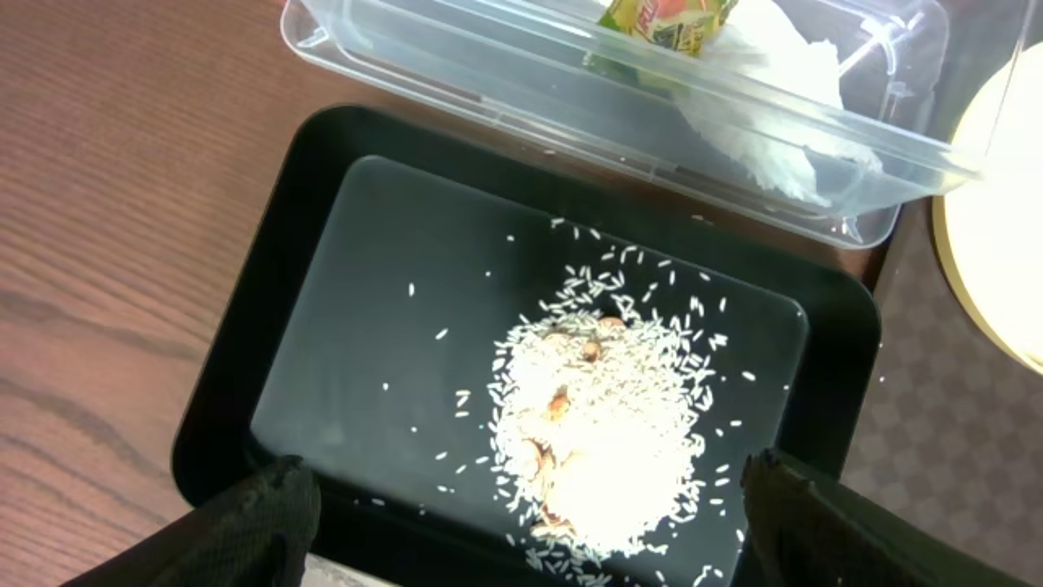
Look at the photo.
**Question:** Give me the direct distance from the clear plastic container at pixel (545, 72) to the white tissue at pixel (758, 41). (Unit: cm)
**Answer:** 11.2 centimetres

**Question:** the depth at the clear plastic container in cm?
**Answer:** 21.6 centimetres

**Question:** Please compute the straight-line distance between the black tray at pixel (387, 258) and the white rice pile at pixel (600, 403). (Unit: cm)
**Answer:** 12.8 centimetres

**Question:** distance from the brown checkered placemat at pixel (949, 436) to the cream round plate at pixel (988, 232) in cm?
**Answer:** 10.4 centimetres

